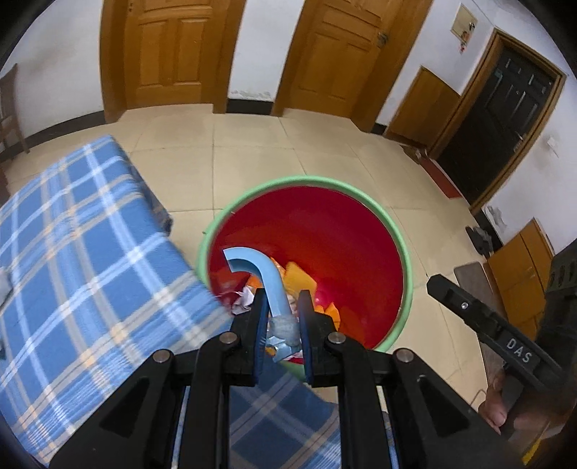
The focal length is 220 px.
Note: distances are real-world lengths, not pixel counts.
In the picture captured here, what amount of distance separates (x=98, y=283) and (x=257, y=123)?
154.5cm

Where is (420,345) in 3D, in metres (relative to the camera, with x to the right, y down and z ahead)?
(0.573, 0.451, 0.737)

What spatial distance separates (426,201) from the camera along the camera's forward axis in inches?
55.87

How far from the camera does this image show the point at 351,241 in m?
0.331

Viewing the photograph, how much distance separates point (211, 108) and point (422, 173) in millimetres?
1913

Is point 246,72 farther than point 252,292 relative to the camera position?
Yes

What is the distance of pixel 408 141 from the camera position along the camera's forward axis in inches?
78.62

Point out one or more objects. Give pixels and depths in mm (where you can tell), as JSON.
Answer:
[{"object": "light blue bent strip", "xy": [267, 274], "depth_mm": 120}, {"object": "blue plaid cloth", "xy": [72, 260]}]

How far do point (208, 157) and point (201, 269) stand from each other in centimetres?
106.3

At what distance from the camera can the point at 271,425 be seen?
10.8 centimetres

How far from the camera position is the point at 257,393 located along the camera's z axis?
0.121 meters

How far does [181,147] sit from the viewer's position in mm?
1094

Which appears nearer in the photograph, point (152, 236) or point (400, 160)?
point (152, 236)

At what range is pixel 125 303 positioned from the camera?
0.426 feet

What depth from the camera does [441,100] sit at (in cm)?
153.4

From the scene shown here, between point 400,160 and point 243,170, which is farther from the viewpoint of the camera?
point 400,160

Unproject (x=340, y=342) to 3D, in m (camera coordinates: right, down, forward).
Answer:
(0.020, 0.038, 0.073)

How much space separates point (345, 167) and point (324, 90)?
0.901 meters
